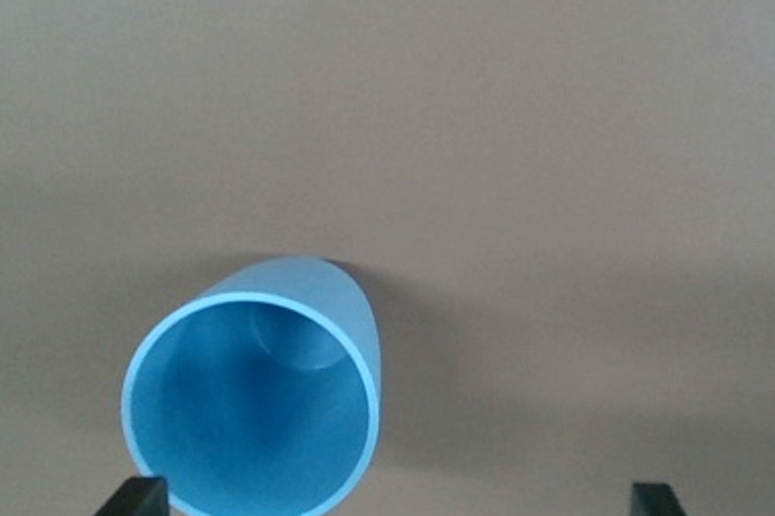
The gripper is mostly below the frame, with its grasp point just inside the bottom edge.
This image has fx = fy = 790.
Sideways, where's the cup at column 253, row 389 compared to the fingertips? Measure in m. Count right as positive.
-0.071

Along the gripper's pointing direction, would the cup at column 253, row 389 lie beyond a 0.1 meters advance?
yep

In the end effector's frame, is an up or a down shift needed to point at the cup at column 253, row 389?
down

